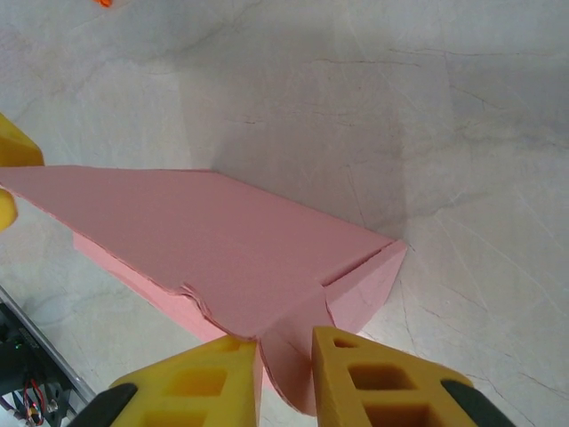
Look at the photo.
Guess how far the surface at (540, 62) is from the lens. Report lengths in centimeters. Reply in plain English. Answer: The distance from the camera to the surface at (540, 62) is 15.8cm.
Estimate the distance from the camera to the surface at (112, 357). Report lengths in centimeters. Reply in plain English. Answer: The surface at (112, 357) sits 36.1cm from the camera.
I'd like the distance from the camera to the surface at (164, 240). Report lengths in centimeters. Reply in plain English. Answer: The surface at (164, 240) lies at roughly 11.3cm from the camera.
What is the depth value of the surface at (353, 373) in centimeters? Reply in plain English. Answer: From the lens, the surface at (353, 373) is about 7.0cm away.
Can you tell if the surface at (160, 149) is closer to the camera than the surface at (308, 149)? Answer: no
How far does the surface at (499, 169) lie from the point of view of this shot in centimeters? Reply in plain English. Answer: The z-distance from the camera to the surface at (499, 169) is 16.9cm.
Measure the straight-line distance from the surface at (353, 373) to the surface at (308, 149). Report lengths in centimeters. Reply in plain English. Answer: A string stretched from the surface at (353, 373) to the surface at (308, 149) would measure 17.1cm.
